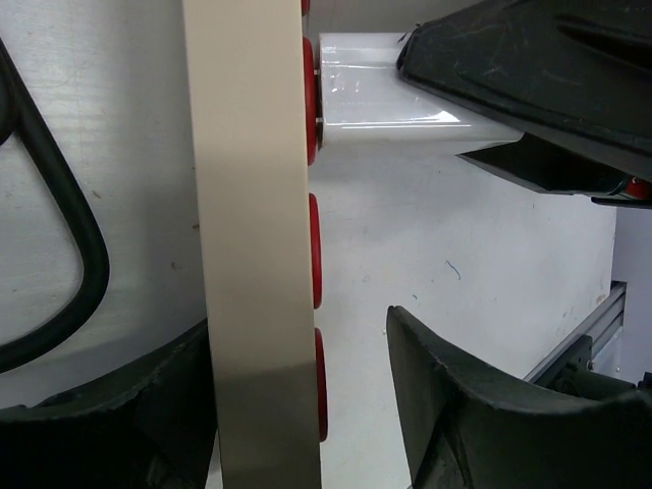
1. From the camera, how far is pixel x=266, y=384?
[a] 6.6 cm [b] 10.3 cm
[b]
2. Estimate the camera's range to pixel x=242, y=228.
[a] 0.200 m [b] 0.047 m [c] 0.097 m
[c]
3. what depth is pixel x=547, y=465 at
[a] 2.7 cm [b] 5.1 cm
[b]
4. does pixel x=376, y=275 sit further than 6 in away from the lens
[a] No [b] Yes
[b]
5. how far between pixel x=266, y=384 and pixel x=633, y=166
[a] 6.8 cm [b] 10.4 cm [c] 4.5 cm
[b]
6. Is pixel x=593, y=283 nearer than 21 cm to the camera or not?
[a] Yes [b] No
[b]
